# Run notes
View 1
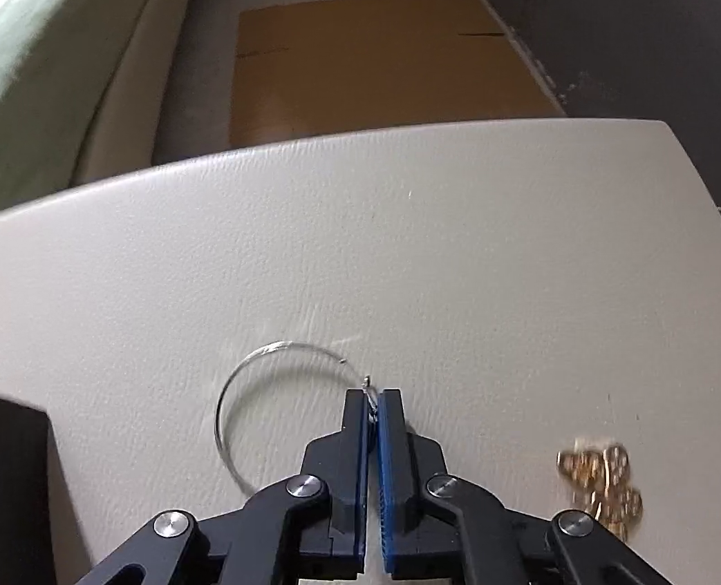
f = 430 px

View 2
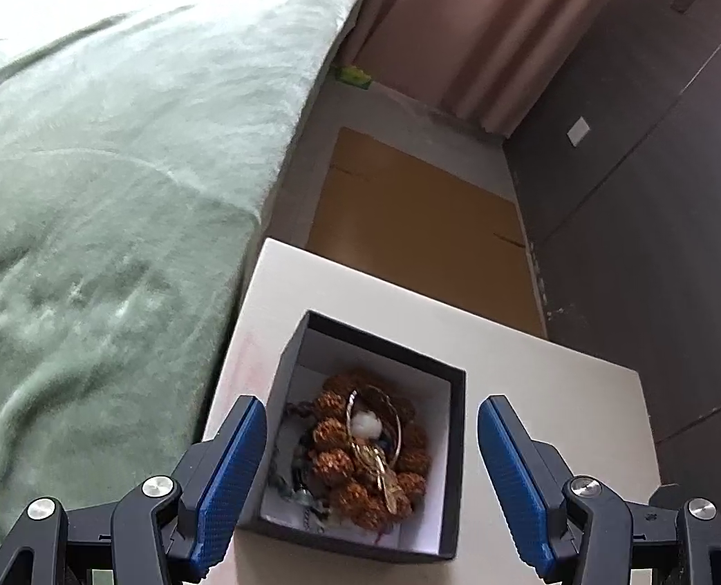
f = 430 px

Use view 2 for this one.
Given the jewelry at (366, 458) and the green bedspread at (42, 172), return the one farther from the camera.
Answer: The green bedspread
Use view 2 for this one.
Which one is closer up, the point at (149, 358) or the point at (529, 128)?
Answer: The point at (149, 358)
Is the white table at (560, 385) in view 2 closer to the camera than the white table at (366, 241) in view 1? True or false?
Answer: False
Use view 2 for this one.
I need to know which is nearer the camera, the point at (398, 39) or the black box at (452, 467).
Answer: The black box at (452, 467)
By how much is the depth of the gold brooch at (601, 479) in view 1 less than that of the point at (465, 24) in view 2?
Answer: 113.8 cm
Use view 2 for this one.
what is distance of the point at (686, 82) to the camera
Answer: 77.0 cm
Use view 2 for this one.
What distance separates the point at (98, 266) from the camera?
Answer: 24.8 cm
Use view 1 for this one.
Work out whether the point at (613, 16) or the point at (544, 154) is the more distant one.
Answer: The point at (613, 16)
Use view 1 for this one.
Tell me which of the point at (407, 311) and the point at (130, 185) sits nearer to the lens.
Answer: The point at (407, 311)
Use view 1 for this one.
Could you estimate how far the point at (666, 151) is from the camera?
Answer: 16.7 cm
